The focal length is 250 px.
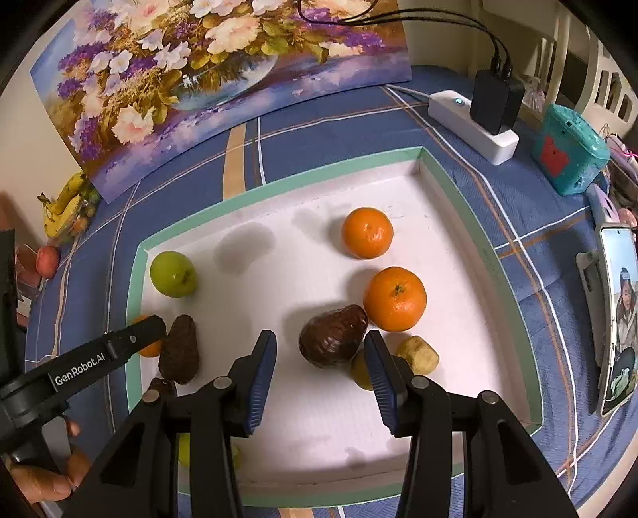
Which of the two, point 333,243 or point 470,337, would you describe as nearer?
point 470,337

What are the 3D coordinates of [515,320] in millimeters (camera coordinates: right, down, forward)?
(123, 29, 114)

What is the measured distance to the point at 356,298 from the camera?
0.166m

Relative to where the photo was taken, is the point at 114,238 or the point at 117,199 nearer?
the point at 114,238

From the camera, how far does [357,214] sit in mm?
158

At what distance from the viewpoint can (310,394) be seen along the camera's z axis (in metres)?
0.146

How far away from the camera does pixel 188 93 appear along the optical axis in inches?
9.54

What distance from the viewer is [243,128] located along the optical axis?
0.965ft

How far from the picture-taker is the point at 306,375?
0.498ft

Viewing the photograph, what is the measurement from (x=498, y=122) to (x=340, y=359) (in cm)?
25.8

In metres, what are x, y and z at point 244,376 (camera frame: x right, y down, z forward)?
(-0.027, 0.037, 0.080)

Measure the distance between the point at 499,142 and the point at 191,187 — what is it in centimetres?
35.1

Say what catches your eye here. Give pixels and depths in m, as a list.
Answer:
- brown avocado [333,337]: 0.126 m

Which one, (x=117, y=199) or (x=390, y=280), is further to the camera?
(x=117, y=199)

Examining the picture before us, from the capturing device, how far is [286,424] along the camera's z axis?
14.0cm

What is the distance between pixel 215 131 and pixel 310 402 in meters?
0.370

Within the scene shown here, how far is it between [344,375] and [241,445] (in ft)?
0.305

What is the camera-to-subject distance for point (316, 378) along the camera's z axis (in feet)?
0.491
